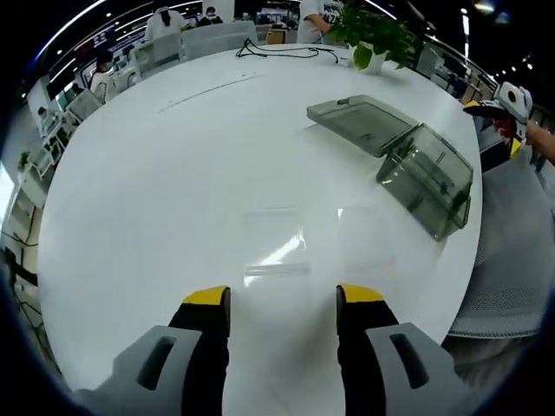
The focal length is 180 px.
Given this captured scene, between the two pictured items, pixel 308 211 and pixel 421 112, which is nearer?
pixel 308 211

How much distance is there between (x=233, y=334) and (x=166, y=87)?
0.614 metres

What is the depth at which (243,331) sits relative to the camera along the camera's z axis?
4.28 inches

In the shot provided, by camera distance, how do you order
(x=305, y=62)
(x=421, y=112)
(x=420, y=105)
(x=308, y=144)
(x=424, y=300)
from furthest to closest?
(x=305, y=62) → (x=420, y=105) → (x=421, y=112) → (x=308, y=144) → (x=424, y=300)

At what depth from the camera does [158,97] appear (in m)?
0.337

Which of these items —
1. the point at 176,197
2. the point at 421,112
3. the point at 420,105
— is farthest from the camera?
the point at 420,105

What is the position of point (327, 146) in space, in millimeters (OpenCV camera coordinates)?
(58, -76, 216)

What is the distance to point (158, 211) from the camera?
6.26 inches

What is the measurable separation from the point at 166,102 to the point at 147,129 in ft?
0.378

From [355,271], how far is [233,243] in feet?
0.340

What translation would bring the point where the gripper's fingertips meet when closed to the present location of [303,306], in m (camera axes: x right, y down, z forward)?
(0.013, 0.015, 0.005)

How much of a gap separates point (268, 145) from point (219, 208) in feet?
0.329

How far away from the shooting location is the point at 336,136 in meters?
0.230

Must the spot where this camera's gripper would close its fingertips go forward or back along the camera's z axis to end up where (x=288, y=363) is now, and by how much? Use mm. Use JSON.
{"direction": "back", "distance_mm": 20}

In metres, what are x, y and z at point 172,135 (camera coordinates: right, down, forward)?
(-0.168, -0.110, 0.229)

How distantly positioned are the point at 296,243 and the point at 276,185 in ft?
0.206

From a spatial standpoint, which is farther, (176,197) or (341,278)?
(176,197)

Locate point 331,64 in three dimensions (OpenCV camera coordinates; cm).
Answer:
(18.3, -51.9, 49.7)

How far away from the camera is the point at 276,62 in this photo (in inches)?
18.12

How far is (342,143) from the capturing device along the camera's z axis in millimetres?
222

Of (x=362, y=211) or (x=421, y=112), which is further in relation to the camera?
(x=421, y=112)

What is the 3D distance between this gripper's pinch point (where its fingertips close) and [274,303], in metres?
0.017

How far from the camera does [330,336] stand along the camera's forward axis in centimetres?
10.7

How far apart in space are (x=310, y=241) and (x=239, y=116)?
21.5cm

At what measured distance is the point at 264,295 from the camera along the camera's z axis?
0.125m

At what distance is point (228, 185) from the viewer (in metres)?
0.179

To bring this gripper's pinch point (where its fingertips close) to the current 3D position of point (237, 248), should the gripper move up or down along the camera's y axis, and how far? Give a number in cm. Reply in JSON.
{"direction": "up", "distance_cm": 2.5}
